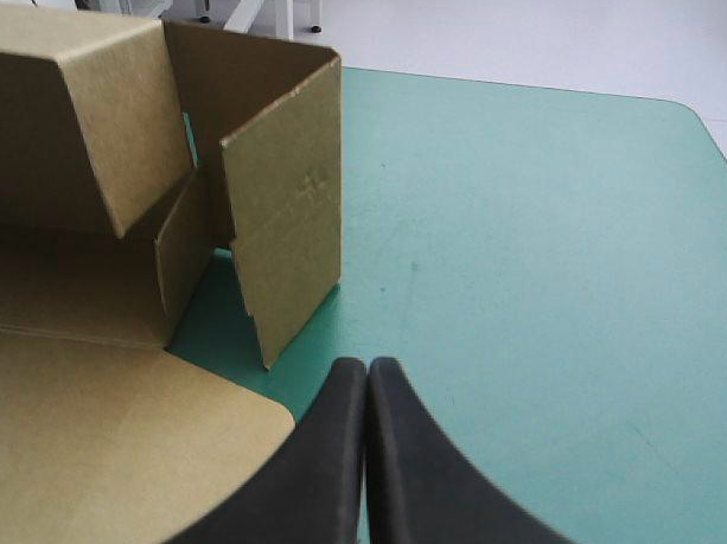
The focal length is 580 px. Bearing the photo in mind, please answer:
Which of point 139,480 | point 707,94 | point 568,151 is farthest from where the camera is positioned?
point 707,94

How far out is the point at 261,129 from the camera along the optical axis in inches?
11.27

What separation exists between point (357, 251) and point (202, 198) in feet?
0.424

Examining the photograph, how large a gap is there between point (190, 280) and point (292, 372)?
0.343 feet

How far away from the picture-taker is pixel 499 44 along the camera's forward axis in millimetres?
2646

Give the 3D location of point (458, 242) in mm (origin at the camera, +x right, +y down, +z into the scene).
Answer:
(80, -25, 492)

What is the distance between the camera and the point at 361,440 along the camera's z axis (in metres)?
0.095

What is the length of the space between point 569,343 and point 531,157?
248 millimetres

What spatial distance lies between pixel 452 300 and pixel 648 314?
146 millimetres

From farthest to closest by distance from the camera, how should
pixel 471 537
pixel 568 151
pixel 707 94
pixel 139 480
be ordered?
pixel 707 94 > pixel 568 151 > pixel 139 480 > pixel 471 537

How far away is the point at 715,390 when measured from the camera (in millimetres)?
398

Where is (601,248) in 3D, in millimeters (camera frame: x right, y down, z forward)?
(201, -20, 498)

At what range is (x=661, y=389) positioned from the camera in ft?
1.299

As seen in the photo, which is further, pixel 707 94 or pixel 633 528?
pixel 707 94

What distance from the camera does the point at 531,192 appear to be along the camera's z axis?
1.809ft

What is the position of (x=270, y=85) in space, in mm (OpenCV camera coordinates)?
(-58, -118, 365)

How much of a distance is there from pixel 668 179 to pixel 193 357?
1.575ft

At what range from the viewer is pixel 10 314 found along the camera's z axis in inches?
16.06

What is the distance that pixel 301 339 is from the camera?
406mm

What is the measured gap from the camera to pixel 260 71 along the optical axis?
36.0 centimetres

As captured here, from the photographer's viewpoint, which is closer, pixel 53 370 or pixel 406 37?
pixel 53 370

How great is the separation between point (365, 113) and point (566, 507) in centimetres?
45.2

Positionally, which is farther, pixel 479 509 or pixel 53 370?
pixel 53 370
